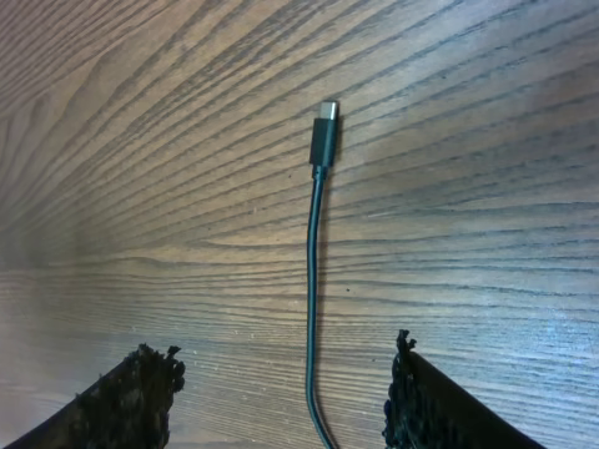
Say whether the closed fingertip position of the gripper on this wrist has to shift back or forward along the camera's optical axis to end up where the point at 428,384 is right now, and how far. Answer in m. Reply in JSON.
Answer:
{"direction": "back", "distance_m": 0.019}

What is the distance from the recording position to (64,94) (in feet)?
0.848

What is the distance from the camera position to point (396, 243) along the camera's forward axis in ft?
0.607

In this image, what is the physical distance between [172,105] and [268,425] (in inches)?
8.81

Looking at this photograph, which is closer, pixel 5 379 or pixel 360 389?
pixel 360 389

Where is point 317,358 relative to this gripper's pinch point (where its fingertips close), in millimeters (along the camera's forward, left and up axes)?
(142, -14, -44)

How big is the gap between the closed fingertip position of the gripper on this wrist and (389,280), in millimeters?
110

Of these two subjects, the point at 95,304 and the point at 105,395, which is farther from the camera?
the point at 95,304

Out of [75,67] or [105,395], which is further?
[75,67]

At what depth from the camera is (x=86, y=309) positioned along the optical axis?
354 mm

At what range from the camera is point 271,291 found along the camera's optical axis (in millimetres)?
235

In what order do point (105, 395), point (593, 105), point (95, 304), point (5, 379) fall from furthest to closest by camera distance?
point (5, 379) > point (95, 304) > point (593, 105) > point (105, 395)

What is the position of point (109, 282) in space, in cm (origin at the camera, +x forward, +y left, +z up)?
(31.8, 15.2, -4.6)

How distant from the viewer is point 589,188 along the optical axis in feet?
0.467

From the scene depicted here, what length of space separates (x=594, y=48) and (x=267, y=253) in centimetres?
16.3

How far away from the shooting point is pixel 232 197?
0.222 meters

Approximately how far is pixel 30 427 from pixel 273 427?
0.508 meters

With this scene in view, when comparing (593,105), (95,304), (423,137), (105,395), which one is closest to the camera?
(105,395)

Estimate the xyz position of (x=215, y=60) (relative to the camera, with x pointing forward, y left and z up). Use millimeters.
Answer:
(194, 41, 80)

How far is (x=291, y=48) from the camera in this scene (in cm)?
17.4

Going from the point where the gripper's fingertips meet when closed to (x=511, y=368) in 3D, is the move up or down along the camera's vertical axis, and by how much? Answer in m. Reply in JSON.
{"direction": "down", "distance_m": 0.029}

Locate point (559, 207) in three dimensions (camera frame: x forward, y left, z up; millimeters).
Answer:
(149, -94, 6)

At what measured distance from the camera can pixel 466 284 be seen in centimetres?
17.7

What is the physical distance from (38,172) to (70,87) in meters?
0.094

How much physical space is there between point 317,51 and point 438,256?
3.99 inches

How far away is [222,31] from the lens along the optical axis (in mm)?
186
